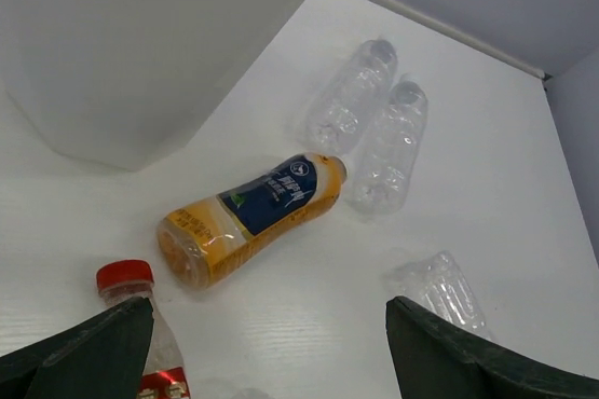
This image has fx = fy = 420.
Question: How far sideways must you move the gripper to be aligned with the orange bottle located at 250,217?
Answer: It's 2.1 centimetres left.

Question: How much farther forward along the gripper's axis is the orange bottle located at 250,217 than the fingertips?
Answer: Around 15.6 centimetres to go.

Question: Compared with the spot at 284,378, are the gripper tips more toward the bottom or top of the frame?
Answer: The gripper tips are nearer the top of the frame than the spot at 284,378.

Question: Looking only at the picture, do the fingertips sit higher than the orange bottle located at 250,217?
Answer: No.

